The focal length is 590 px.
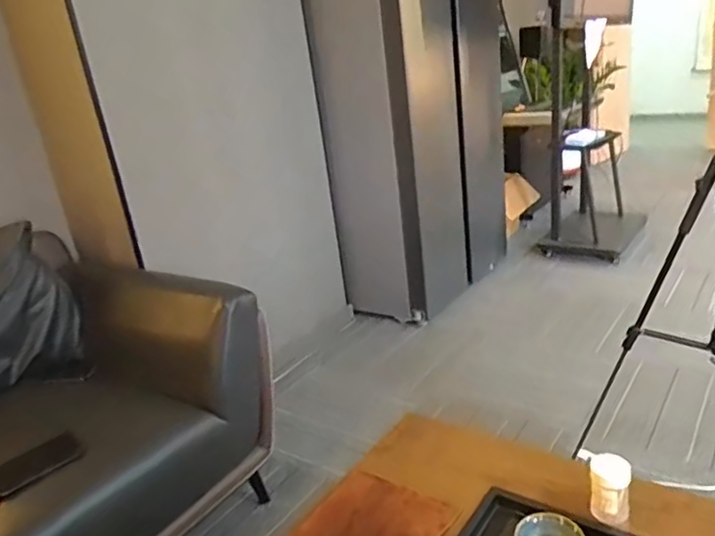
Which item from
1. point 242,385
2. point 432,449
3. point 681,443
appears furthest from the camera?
point 681,443

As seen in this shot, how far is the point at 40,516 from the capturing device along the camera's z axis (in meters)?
1.120

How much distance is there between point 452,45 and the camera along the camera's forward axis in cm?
240.1

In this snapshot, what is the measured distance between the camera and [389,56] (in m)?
2.164

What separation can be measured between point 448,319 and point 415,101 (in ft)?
2.936

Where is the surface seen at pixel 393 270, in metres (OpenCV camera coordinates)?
(0.148, 0.009, 2.421)

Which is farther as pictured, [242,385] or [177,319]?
[177,319]

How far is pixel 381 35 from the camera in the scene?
2148mm

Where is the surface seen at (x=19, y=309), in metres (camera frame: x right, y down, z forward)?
(-0.824, 0.101, 1.477)

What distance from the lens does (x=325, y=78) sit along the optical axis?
2343 millimetres

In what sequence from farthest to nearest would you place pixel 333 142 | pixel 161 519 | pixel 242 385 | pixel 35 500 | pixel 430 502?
pixel 333 142, pixel 242 385, pixel 161 519, pixel 35 500, pixel 430 502

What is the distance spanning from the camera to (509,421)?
1.760 metres

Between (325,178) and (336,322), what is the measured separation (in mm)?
602

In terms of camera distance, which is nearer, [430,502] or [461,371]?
[430,502]

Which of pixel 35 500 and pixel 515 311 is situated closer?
pixel 35 500

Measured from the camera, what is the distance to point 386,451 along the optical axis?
2.983 ft

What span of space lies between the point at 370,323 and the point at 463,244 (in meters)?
0.534

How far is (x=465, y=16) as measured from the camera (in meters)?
2.449

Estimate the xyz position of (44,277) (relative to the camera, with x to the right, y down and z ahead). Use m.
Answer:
(-0.797, 0.024, 1.541)

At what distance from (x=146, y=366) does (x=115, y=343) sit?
0.104 meters

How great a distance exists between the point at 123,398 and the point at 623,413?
141.6cm

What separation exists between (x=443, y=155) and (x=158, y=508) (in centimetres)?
172.3

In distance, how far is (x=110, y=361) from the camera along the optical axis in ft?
5.268
